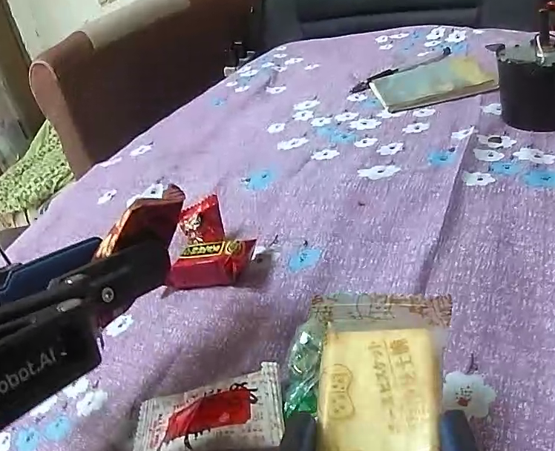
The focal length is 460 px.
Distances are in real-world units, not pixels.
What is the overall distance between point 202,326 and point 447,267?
0.420 feet

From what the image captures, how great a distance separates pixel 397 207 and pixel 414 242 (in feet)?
0.115

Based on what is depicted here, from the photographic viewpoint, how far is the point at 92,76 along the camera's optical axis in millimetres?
1270

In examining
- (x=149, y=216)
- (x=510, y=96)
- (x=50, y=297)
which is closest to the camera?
(x=50, y=297)

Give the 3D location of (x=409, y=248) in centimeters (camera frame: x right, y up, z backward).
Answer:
(6.7, -1.1, -22.4)

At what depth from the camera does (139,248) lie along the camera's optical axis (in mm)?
170

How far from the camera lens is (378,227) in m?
0.248

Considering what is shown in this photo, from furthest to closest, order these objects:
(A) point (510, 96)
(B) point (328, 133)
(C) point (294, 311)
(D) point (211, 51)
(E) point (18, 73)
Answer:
(E) point (18, 73) → (D) point (211, 51) → (B) point (328, 133) → (A) point (510, 96) → (C) point (294, 311)

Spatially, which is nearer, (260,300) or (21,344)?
(21,344)

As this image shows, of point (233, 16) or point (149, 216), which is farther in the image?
point (233, 16)

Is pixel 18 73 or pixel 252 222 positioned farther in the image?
pixel 18 73

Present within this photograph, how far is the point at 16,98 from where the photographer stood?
9.376 feet

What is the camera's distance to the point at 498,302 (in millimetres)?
178

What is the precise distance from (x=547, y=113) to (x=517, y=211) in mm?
117

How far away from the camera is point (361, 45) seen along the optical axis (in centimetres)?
58.2

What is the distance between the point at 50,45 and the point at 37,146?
0.850 metres

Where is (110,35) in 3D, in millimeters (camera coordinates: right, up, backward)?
(-549, 608, -1299)

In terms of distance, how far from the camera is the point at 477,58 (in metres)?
0.421

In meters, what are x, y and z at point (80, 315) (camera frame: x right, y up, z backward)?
(-0.053, -0.021, -0.111)

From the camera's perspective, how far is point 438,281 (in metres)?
0.199

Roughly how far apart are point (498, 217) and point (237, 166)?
0.215m

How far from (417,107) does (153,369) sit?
296 mm

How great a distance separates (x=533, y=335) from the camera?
0.160 meters
